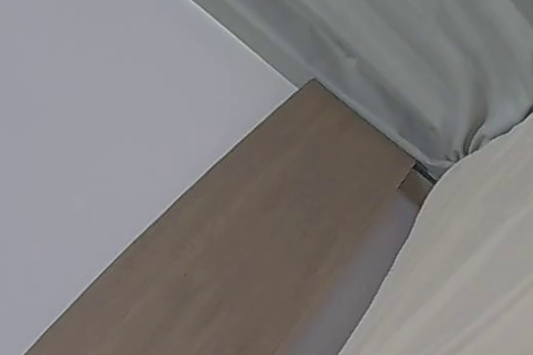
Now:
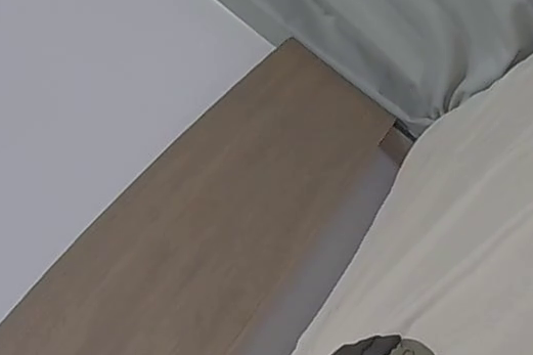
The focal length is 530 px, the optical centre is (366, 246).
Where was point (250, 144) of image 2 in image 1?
[271, 185]
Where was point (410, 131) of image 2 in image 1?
[430, 173]
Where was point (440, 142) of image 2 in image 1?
[460, 187]
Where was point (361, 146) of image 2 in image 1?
[381, 189]
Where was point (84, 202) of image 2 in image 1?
[106, 239]
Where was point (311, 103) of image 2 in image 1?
[332, 145]
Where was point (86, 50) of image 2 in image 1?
[111, 88]
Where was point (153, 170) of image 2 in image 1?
[176, 209]
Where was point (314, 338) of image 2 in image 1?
out of view
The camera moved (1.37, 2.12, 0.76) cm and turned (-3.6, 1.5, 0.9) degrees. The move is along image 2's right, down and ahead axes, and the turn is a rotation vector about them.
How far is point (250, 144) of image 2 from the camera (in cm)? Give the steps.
In image 1: (271, 185)
Lens distortion: small
Without the rotation = (271, 185) rotated by (3.6, -1.5, -0.9) degrees = (254, 152)
Parallax in y = 152 - 144 = 8 px, too small to triangulate
Depth ≈ 126.9 cm
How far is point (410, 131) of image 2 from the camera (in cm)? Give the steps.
In image 1: (430, 173)
Lens distortion: small
Without the rotation = (430, 173) rotated by (3.6, -1.5, -0.9) degrees = (415, 138)
Parallax in y = 138 - 131 = 7 px, too small to triangulate
Depth ≈ 151.7 cm
